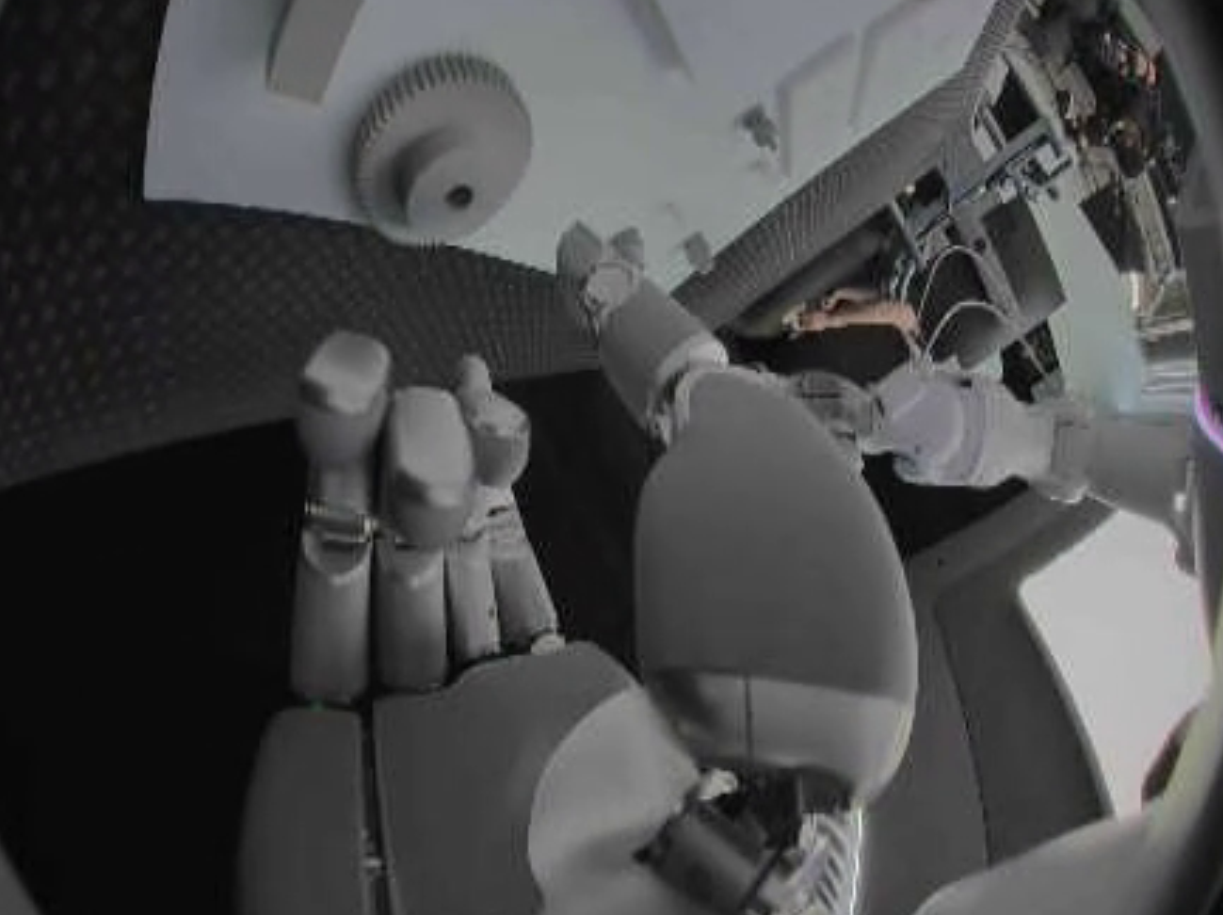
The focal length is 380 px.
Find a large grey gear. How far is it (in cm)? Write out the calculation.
Position in the image: (436, 153)
Edges: (442, 55), (442, 241)
Size in pixels = 241 - 55 = 186 px
Physical size ~ 4.9 cm
Depth = focal length * physical size / size in pixels = 380 * 4.9 / 186 = 10.0 cm
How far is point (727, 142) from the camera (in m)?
0.185
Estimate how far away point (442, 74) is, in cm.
8.3
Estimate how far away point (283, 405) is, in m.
0.190
